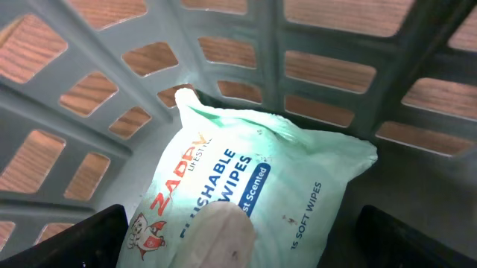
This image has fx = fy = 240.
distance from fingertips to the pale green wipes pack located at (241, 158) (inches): 1
